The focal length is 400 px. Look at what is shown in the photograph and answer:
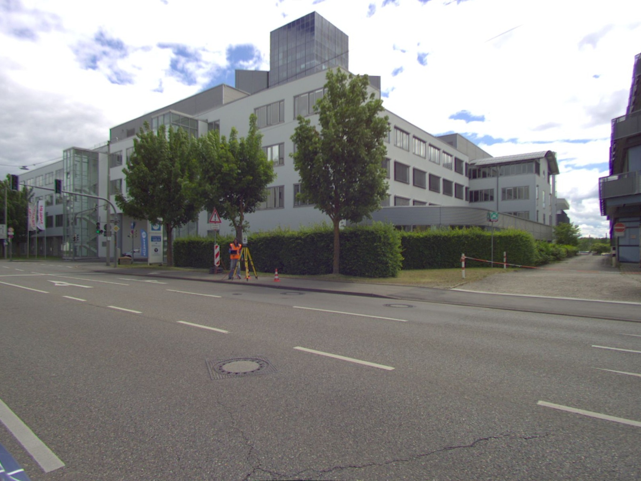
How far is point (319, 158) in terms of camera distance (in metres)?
15.3

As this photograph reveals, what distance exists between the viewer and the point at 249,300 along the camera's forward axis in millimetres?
11033

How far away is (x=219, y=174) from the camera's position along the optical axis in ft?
70.5

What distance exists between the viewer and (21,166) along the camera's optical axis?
2745 centimetres

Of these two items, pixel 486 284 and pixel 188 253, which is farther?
pixel 188 253

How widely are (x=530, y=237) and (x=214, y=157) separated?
64.6 ft

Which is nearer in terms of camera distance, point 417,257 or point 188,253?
point 417,257

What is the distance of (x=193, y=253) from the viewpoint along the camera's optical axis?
1194 inches

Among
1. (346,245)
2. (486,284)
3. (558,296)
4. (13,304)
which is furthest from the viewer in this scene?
(346,245)

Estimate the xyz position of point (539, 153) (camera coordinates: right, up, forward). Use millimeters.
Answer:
(32228, 12412, 60695)

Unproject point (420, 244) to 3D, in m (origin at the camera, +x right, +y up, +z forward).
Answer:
(5.96, -0.24, 24.39)

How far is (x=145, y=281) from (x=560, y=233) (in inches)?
2345

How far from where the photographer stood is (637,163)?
25258 mm

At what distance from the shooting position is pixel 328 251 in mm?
18943

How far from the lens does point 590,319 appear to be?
28.7 ft

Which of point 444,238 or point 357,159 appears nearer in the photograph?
point 357,159

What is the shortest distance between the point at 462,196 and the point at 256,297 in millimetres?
54905

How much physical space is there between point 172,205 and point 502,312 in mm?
21745

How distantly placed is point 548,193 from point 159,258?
209ft

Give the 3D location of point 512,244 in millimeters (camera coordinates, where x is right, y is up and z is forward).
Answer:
(11378, -216, 24453)

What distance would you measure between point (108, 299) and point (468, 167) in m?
64.3

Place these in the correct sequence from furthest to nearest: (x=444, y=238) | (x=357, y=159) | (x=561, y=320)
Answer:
(x=444, y=238), (x=357, y=159), (x=561, y=320)

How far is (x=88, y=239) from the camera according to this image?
5375cm
